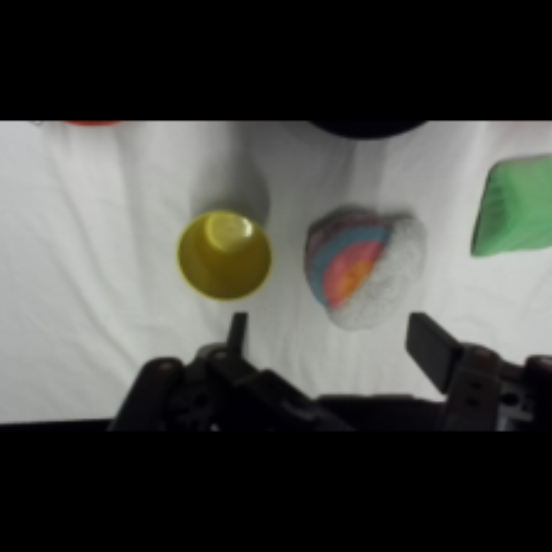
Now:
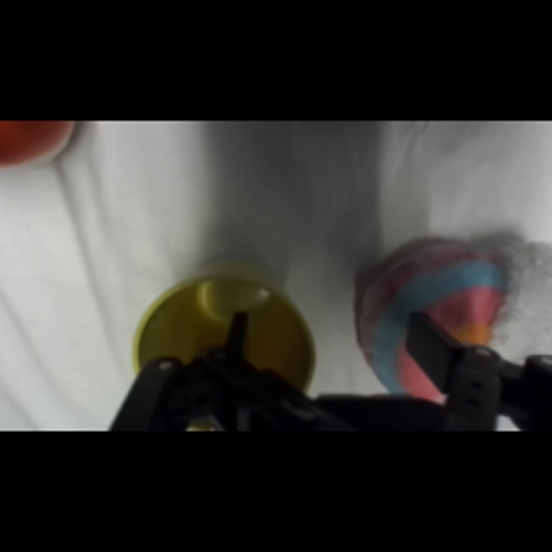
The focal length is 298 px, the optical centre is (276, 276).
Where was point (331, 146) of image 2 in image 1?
[303, 139]
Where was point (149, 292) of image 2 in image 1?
[172, 218]
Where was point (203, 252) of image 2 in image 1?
[212, 197]
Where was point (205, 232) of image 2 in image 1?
[215, 184]
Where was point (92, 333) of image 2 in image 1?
[130, 241]
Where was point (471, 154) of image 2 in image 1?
[389, 158]
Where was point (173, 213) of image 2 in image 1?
[195, 168]
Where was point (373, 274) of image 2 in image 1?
[319, 227]
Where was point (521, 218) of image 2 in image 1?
[414, 203]
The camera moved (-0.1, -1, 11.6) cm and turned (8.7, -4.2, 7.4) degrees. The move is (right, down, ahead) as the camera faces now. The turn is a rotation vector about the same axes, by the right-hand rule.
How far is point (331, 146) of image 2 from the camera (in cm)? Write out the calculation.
Same point in image 1: (303, 139)
Lens distortion: small
Corrected for the turn = (303, 139) rotated by (-8.7, 4.2, -7.4) degrees = (309, 186)
Parallax in y = 186 - 146 = 40 px
Pixels from centre = 186 - 276 = -90 px
Depth = (focal length * move down - pixels from centre * move ahead) / parallax = (298 * (-1) - (-90) * 11.6) / 40 = (-298 - (-1044)) / 40 = 746 / 40 = 18.6 cm
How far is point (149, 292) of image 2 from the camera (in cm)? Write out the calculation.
Same point in image 1: (172, 218)
Lens distortion: small
Corrected for the turn = (172, 218) rotated by (-8.7, 4.2, -7.4) degrees = (194, 277)
Parallax in x = 194 - 149 = 45 px
Pixels from centre = 194 - 276 = -82 px
Depth = (focal length * move right - pixels from centre * move ahead) / parallax = (298 * (-0.1) - (-82) * 11.6) / 45 = (-29.8 - (-951.2)) / 45 = 921.4 / 45 = 20.5 cm
